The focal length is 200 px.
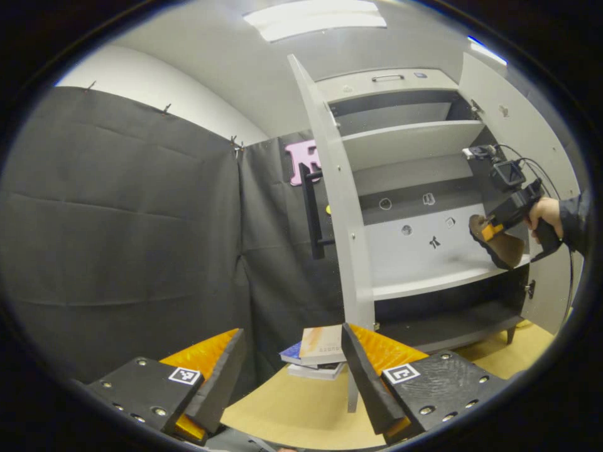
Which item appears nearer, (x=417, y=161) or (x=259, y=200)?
(x=417, y=161)

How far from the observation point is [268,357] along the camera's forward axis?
1.068 m

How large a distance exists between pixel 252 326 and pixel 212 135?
1.476m

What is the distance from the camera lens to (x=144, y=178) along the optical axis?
0.737 metres

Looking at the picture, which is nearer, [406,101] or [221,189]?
[406,101]

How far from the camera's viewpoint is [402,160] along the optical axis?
64.0 centimetres

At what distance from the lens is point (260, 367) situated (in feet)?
3.527

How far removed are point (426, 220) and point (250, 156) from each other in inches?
43.44

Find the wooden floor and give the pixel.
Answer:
(293, 414)

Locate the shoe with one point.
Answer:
[500,248]

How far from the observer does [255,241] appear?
1.154 metres

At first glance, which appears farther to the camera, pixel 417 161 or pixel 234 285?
pixel 234 285

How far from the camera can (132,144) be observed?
2.220 feet

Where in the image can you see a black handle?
[313,213]

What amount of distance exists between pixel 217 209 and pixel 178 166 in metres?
0.375

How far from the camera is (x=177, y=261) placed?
2.706 feet

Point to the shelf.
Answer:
(427,284)

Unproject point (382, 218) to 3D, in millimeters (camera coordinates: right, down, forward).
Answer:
(289, -30, 673)

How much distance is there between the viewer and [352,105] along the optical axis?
0.559 metres

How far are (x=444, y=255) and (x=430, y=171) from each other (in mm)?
345

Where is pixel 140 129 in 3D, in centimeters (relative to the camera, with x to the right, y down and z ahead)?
(-86.9, -62.3, 70.8)
